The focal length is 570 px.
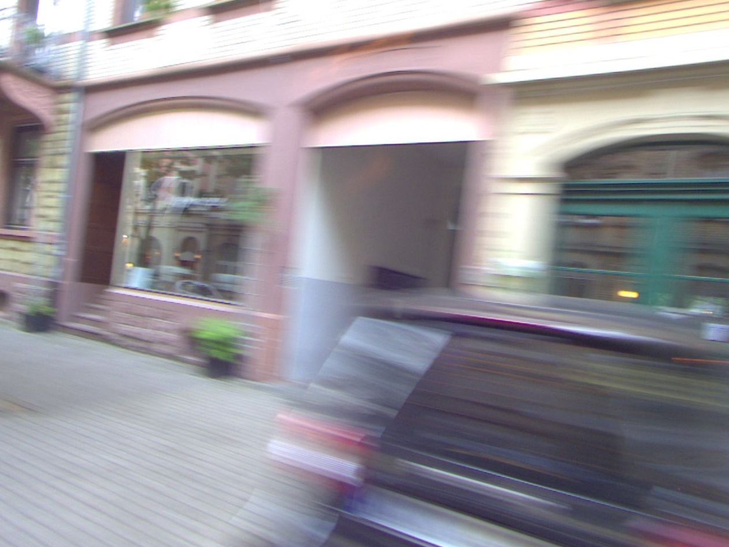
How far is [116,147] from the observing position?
1015cm

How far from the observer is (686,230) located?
5.63 meters

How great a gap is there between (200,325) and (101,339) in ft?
9.25

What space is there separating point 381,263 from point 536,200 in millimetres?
4650

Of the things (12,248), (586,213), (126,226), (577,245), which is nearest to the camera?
(586,213)

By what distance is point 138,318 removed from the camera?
9136 mm

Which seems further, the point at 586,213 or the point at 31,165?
the point at 31,165

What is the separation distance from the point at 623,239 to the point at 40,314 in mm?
10821

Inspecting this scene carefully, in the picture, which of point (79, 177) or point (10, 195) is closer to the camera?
point (79, 177)

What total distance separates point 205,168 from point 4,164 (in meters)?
4.25

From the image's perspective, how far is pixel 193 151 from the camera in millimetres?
9149

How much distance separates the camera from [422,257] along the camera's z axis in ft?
39.3

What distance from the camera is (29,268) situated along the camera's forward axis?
425 inches

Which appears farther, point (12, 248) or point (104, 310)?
point (12, 248)

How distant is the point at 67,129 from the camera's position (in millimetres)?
10561

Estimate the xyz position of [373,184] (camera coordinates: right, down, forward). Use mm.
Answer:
(146, -1480, 9976)

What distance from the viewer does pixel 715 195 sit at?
549cm

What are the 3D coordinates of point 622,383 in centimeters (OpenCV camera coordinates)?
(68, 28, 152)

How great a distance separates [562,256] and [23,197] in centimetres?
1118

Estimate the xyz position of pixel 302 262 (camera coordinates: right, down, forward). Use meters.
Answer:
(-0.92, -0.15, 8.38)

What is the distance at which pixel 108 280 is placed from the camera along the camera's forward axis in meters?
11.1

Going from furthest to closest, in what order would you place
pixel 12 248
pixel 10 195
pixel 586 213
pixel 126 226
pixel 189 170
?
pixel 189 170 > pixel 10 195 > pixel 12 248 > pixel 126 226 > pixel 586 213

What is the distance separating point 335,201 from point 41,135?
24.7ft
